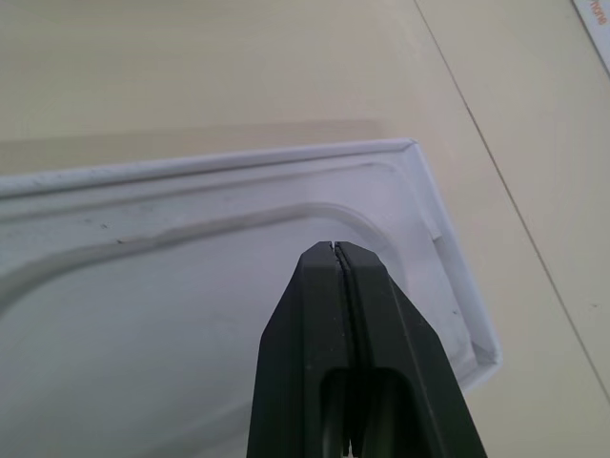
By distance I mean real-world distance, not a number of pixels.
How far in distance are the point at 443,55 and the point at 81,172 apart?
0.207 meters

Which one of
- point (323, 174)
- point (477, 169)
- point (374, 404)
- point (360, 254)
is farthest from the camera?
point (477, 169)

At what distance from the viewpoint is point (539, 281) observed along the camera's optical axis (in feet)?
0.665

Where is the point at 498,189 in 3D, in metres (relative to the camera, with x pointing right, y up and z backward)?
(0.111, 0.022, -0.208)

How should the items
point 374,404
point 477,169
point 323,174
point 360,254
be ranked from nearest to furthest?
point 374,404, point 360,254, point 323,174, point 477,169

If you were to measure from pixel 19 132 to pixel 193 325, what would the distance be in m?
0.067

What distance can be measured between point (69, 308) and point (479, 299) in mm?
138

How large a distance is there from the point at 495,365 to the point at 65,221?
6.23 inches

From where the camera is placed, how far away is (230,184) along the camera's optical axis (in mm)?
112

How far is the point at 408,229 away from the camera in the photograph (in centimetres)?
14.3

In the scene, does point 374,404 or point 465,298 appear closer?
point 374,404

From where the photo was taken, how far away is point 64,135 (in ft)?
0.330

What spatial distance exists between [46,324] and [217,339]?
40 millimetres

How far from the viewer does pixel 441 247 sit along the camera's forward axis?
5.86 inches

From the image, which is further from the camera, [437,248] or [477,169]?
[477,169]

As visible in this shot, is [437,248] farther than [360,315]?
Yes

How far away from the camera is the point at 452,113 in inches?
8.23

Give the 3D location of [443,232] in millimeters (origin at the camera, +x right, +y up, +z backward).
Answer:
(57, -1, -150)

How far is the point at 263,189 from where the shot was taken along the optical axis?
0.384 ft

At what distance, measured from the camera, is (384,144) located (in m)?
0.150

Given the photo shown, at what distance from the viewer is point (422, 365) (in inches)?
2.37

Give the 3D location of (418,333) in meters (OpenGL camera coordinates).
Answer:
(0.021, -0.019, -0.067)

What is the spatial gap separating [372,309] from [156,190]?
0.067m
